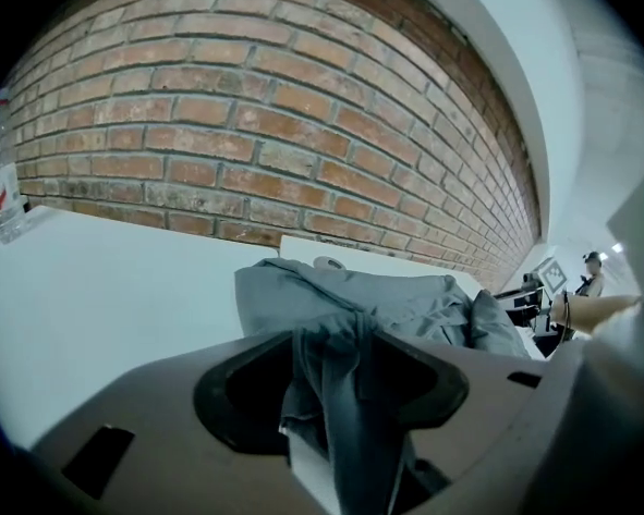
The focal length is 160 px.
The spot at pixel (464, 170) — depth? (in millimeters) The depth of the spot at pixel (464, 170) is 381 mm.
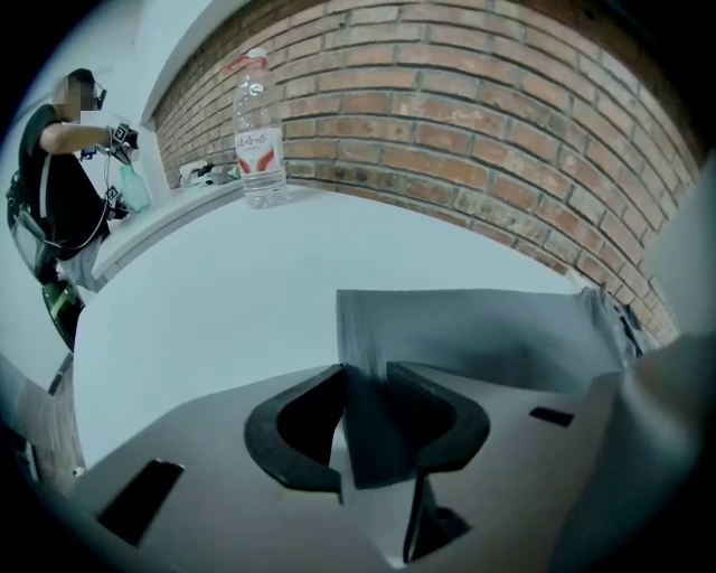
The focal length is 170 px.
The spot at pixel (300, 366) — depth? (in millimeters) The depth of the spot at pixel (300, 366) is 108 mm.
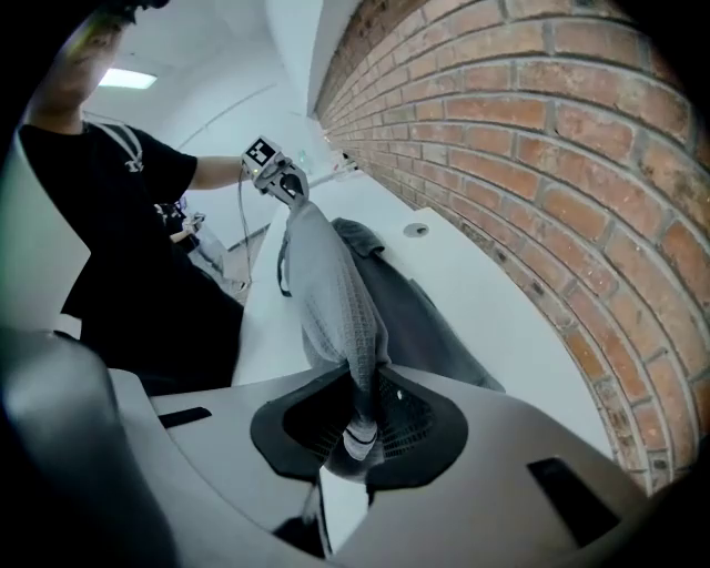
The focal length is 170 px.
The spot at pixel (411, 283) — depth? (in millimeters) The depth of the spot at pixel (411, 283) is 299 mm.
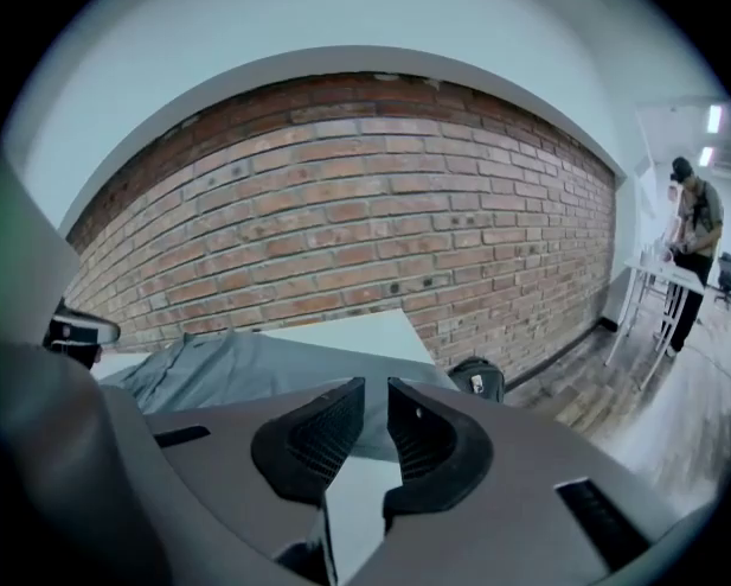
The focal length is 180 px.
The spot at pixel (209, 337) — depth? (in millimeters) The depth of the spot at pixel (209, 337) is 439 mm.
